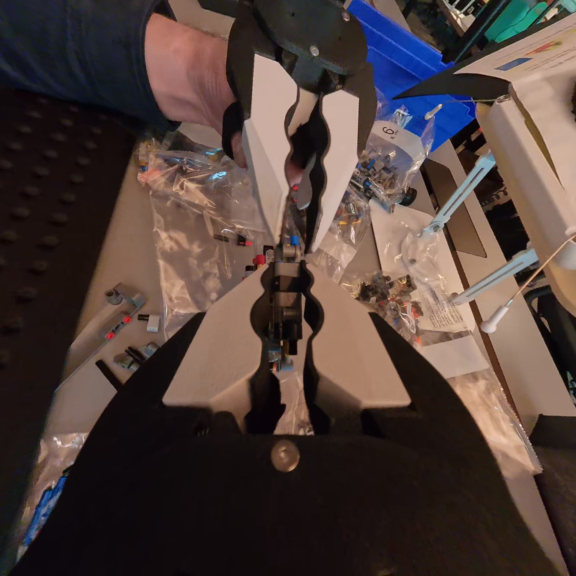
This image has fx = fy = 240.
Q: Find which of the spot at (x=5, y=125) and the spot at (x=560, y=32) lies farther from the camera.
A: the spot at (x=560, y=32)
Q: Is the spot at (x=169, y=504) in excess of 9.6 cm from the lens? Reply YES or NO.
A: NO
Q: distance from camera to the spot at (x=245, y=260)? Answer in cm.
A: 26.8 cm
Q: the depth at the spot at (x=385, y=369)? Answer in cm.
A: 7.2 cm
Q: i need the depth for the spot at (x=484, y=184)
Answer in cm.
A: 199.6 cm
